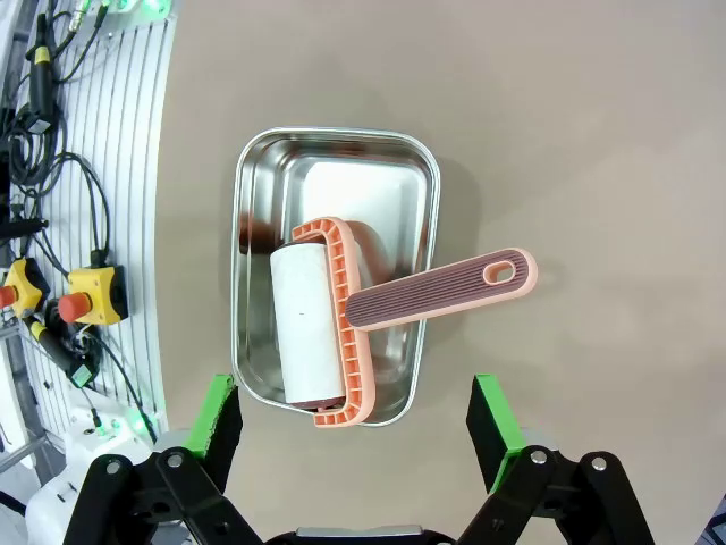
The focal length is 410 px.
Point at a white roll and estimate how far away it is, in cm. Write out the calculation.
Position in the image: (301, 283)
Opposite edges: (294, 244), (316, 406)
Size in pixels = sqrt((316 - 294)^2 + (406 - 244)^2) = 163 px
Real size: about 10.3 cm
Distance = focal length * real size / size in pixels = 410 * 10.3 / 163 = 25.9 cm
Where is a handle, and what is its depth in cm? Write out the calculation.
Position in the image: (503, 275)
Opposite edges: (436, 269), (446, 314)
Size in pixels = sqrt((446 - 436)^2 + (314 - 269)^2) = 46 px
Real size: about 2.4 cm
Distance = focal length * real size / size in pixels = 410 * 2.4 / 46 = 21.4 cm
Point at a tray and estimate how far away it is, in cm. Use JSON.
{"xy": [369, 178], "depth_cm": 28.4}
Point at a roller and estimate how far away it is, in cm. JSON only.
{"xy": [323, 329], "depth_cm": 25.0}
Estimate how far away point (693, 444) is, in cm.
26.3
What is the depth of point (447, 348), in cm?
29.8
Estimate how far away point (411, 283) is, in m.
0.22
